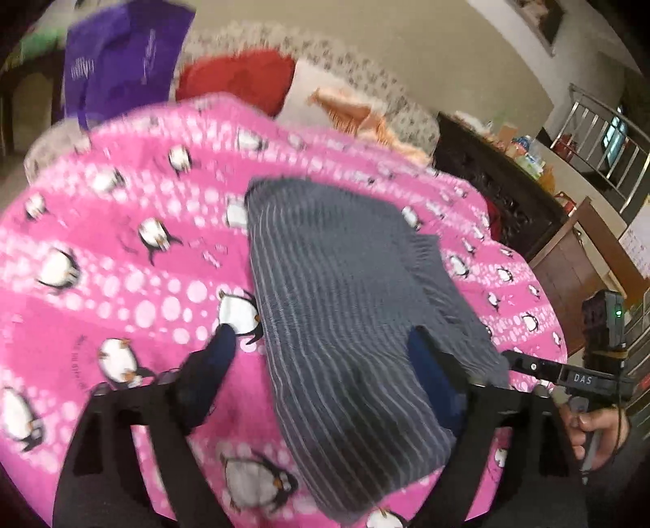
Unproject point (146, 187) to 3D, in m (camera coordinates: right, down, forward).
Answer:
(-0.214, -0.096, 0.239)

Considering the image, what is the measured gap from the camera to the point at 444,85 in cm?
111.6

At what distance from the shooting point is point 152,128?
0.915 ft

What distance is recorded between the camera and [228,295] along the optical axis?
21.7 cm

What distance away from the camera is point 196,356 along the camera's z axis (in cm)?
8.5

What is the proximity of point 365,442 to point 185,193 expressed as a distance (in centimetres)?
31.0

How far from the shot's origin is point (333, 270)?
0.216 metres

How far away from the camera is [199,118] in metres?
0.319

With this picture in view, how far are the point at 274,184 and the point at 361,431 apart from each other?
246 millimetres

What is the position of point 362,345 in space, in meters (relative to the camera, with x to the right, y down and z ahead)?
(0.030, 0.060, 0.181)

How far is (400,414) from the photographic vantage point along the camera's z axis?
13.2 cm

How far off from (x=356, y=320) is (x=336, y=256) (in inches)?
2.46

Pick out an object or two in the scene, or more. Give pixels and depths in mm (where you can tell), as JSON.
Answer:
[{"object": "pink penguin blanket", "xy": [121, 264], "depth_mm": 178}, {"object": "orange cloth", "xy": [349, 109], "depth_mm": 718}, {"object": "metal railing", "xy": [602, 142]}, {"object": "purple bag", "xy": [121, 65]}, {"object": "grey pinstriped garment", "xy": [345, 305], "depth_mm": 200}]

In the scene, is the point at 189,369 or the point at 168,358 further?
the point at 168,358

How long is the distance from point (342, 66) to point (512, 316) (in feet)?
3.463

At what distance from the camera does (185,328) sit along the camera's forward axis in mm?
179

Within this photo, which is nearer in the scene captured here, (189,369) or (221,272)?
(189,369)

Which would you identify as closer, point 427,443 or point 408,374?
point 427,443
